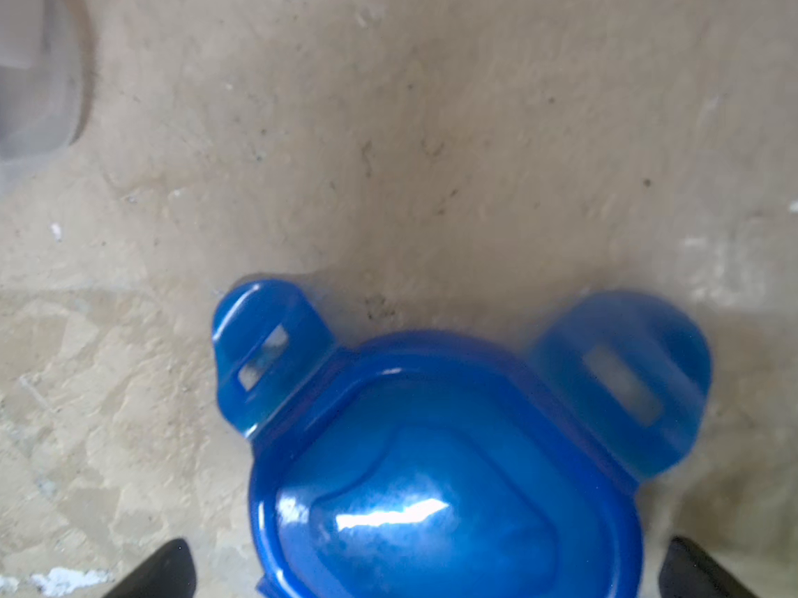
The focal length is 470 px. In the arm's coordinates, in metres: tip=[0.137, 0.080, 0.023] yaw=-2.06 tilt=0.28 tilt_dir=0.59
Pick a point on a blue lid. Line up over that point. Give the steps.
Blue lid: at (449, 469)
Going straight down, the gripper lands at: (438, 530)
Error right in the image ~ 0.001 m
Error up in the image ~ 0.014 m
Image right, in the arm's axes = (cos(yaw), sin(yaw)) = (cos(-2.06), sin(-2.06)) = (-0.470, -0.883)
Image up, in the arm's axes = (-sin(yaw), cos(yaw)) = (0.883, -0.470)
Move = error right * image right + error up * image up = 0.001 * (-0.470, -0.883) + 0.014 * (0.883, -0.470) = (0.012, -0.007) m
New position = tip + move = (0.137, 0.080) + (0.012, -0.007) = (0.149, 0.073) m
Length of the move = sqrt(0.012**2 + (-0.007)**2) = 0.014 m
Lined up already (within 0.02 m)? 0.014 < 0.02, so yes
